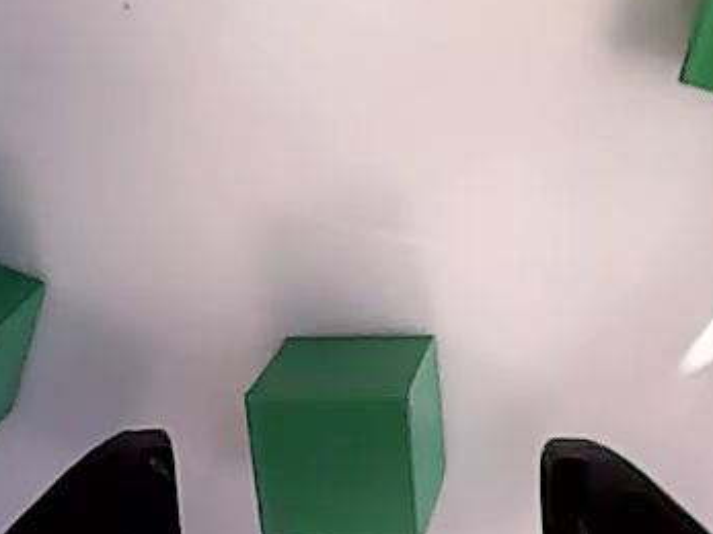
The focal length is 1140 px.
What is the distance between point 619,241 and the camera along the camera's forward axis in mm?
162

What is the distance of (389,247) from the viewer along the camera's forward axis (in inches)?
6.60

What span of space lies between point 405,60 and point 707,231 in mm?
51

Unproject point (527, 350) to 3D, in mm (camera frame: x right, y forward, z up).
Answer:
(25, 167, -12)

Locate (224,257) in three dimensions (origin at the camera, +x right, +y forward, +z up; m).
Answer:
(-0.020, 0.171, 0.001)

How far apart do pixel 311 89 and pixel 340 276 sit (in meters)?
0.03

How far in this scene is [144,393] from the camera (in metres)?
0.17

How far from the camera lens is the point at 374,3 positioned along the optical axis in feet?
0.53

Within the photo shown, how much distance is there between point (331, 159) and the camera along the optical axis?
167mm

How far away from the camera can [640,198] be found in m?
0.16

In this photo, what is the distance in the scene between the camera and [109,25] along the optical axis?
6.54 inches

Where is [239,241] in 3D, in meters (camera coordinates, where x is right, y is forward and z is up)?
(-0.018, 0.171, 0.004)

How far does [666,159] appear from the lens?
0.523ft

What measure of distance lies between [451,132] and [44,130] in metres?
0.06

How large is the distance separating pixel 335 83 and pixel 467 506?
2.68 inches

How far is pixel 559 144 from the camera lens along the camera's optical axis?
0.531 feet
